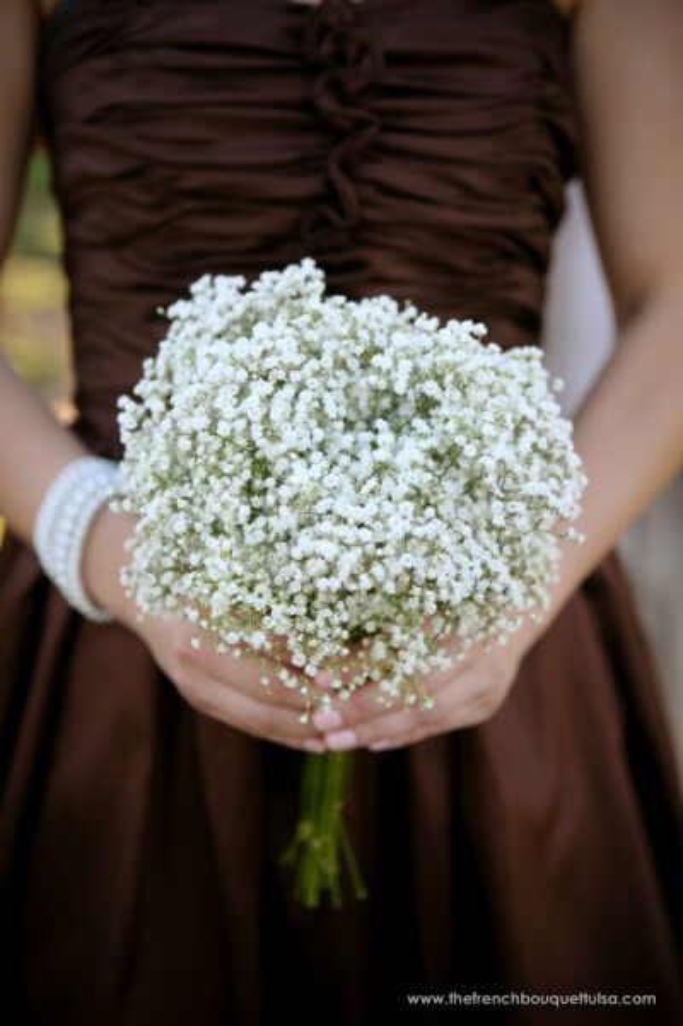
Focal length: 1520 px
Question: How far is the baby's breath bouquet @ (340, 495) from where the picture was taken?
(A) 1294 millimeters (B) 163 millimeters (C) 649 millimeters (D) 325 millimeters
Answer: C

Question: Camera-to-pearl bracelet @ (74, 526) range?
(A) 528 millimeters (B) 804 millimeters
Answer: B

Question: What distance separates pixel (675, 586) from the camera?
(A) 3033 millimeters (B) 1059 millimeters (C) 5132 millimeters (D) 1793 millimeters
Answer: B

